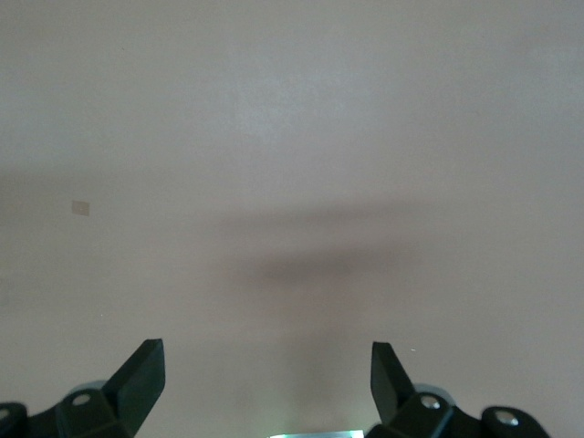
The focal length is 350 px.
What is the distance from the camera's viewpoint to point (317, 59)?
53.7cm

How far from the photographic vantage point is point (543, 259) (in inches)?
23.49

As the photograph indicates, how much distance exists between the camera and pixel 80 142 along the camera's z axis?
56.5 centimetres

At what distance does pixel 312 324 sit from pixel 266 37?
1.559 feet

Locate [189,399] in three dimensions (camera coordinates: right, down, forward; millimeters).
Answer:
(-197, 335, 657)

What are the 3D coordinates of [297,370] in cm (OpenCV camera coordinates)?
(0.5, 27.3, 64.2)

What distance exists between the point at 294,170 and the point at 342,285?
21.3 cm

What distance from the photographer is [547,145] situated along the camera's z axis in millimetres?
559

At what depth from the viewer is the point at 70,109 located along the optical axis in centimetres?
55.5

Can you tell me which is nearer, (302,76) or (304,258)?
(302,76)

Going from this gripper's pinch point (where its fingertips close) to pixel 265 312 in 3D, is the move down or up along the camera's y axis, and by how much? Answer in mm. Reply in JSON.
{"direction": "down", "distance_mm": 102}

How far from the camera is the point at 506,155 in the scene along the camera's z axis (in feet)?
1.847

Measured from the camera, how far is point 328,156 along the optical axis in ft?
1.855

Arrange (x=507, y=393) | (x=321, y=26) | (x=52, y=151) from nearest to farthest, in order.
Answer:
(x=321, y=26)
(x=52, y=151)
(x=507, y=393)

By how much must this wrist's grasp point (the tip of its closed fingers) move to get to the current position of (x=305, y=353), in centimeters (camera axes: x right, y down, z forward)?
(3.0, 18.0, 47.2)

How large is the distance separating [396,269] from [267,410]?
0.358 meters

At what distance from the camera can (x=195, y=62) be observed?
54.0cm

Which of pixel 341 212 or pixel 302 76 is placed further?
pixel 341 212

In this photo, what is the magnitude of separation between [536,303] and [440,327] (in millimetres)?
171

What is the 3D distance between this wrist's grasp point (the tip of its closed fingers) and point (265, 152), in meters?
0.437

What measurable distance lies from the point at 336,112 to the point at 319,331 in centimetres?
37.4

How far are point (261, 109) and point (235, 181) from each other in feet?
0.392

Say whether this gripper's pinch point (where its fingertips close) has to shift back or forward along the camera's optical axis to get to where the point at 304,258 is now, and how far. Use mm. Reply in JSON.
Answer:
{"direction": "forward", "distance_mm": 436}

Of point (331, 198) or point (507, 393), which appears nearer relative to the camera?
point (331, 198)

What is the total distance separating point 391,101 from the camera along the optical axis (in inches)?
21.57

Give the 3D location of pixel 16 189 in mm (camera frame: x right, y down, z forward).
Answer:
(-461, -52, 581)

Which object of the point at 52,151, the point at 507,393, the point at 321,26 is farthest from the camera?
the point at 507,393
